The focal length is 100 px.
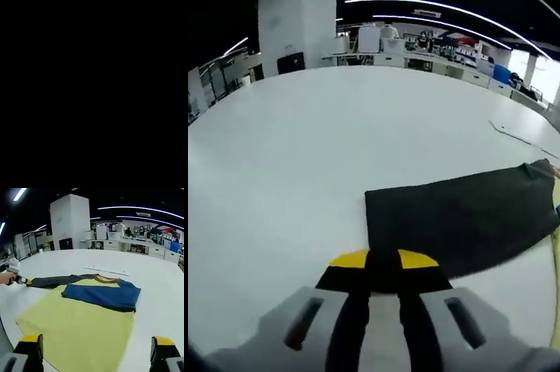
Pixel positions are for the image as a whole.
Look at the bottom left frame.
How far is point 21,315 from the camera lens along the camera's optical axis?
0.282 m

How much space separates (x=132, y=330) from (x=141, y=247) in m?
4.634

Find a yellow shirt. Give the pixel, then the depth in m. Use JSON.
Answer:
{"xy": [81, 330], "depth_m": 0.228}

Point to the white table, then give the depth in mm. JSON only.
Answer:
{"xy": [163, 302], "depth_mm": 285}

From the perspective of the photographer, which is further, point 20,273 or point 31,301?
point 20,273

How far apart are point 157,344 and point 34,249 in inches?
251.62

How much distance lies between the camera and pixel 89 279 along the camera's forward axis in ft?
1.533

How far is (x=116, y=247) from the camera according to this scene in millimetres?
2271

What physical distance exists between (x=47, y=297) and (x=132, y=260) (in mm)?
657

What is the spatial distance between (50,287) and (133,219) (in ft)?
20.712

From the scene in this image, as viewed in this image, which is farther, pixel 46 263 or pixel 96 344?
pixel 46 263

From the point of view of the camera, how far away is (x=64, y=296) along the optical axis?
0.362 m

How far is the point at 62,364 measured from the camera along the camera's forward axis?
0.143 m

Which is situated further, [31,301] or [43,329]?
[31,301]

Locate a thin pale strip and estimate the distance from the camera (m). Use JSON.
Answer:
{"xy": [106, 270], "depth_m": 0.559}

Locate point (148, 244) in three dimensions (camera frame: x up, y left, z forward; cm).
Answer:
(98.7, -145.5, 206.4)

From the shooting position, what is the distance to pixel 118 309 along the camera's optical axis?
28.3cm

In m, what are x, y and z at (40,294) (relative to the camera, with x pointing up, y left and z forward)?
(-0.060, 0.243, 0.402)

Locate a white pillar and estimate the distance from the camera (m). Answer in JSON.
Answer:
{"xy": [69, 223], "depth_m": 2.507}

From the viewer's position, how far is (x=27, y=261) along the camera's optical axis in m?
1.239

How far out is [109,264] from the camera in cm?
65.5
